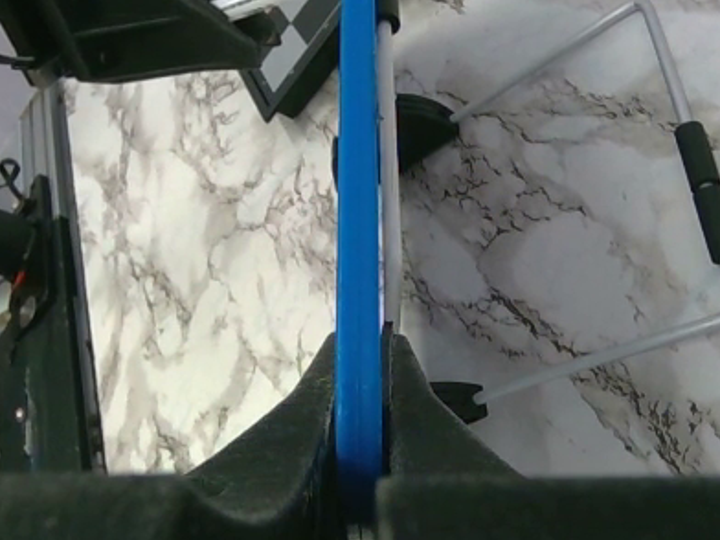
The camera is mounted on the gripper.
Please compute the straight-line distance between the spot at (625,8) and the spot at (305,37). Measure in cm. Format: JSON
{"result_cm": 21.1}
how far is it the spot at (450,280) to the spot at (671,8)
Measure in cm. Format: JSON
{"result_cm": 14.7}
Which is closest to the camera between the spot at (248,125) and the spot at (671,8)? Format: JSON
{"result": "spot at (671,8)"}
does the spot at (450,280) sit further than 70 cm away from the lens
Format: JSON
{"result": false}
